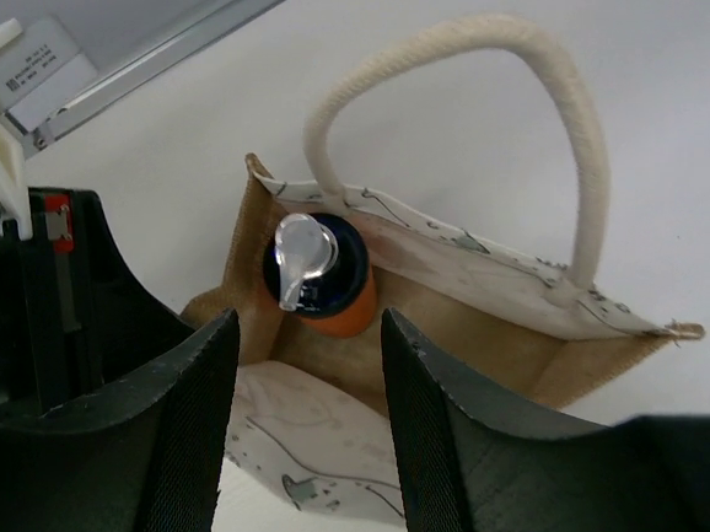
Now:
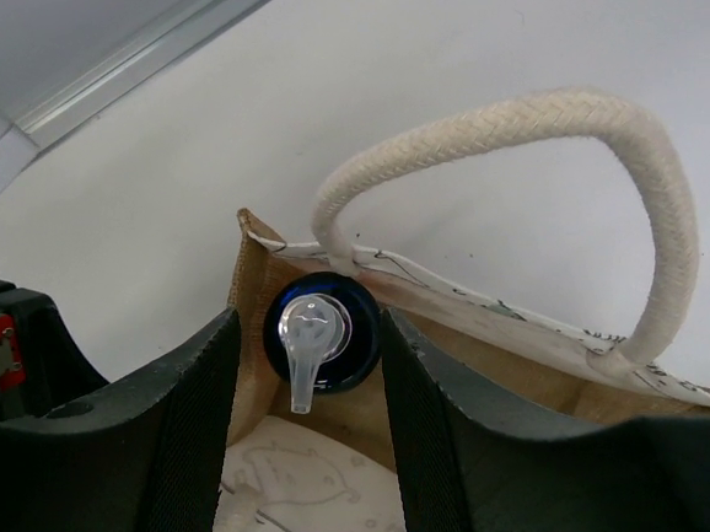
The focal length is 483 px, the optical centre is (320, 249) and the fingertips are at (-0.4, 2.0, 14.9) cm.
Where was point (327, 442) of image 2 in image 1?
[318, 383]
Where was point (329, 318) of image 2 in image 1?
[318, 236]
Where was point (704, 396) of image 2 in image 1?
[638, 318]
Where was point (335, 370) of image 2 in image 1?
[323, 292]
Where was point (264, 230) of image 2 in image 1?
[268, 175]
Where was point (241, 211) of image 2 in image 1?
[248, 155]
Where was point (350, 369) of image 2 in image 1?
[336, 291]
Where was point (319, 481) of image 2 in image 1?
[307, 410]
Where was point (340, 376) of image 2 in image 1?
[328, 299]
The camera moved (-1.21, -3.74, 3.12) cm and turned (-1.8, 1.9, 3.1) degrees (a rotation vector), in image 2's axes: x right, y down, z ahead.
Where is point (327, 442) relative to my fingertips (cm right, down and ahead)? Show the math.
In image 1: (318, 383)
Lens distortion: small
With the camera's turn undone = (318, 383) rotated by (1.8, -1.9, -3.1) degrees = (309, 367)
Disparity in y = 367 - 442 = -75 px
Pixels from centre = 367 - 249 = 118 px
Depth = (focal length * move down - pixels from centre * move ahead) / disparity = (483 * (-3.74) - 118 * 3.12) / (-75) = (-1806.42 - 368.16) / (-75) = -2174.58 / (-75) = 29.0 cm
Right of the camera = (x - centre x) * depth / focal length = (327 - 320) * 29.0 / 483 = 0.4 cm
Down from the camera = (y - centre y) * depth / focal length = (442 - 249) * 29.0 / 483 = 11.6 cm
Offset = (right, down, depth) - fingertips = (0.4, 11.6, 29.0) - (-0.4, 2.0, 14.9) = (0.8, 9.6, 14.1) cm
If I closed now, would that point be between the fingertips? no
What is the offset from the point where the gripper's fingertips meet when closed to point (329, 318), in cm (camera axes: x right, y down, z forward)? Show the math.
In image 1: (318, 236)
Lens distortion: small
With the camera's turn undone = (318, 236) rotated by (1.8, -1.9, -3.1) degrees = (301, 221)
Disparity in y = 221 - 318 = -97 px
Pixels from centre = 221 - 249 = -28 px
Depth = (focal length * move down - pixels from centre * move ahead) / disparity = (483 * (-3.74) - (-28) * 3.12) / (-97) = (-1806.42 - (-87.36)) / (-97) = -1719.06 / (-97) = 17.7 cm
Right of the camera = (x - centre x) * depth / focal length = (329 - 320) * 17.7 / 483 = 0.3 cm
Down from the camera = (y - centre y) * depth / focal length = (318 - 249) * 17.7 / 483 = 2.5 cm
Offset = (right, down, depth) - fingertips = (0.3, 2.5, 17.7) - (-0.4, 2.0, 14.9) = (0.7, 0.5, 2.8) cm
If I closed now, would that point be between the fingertips? no
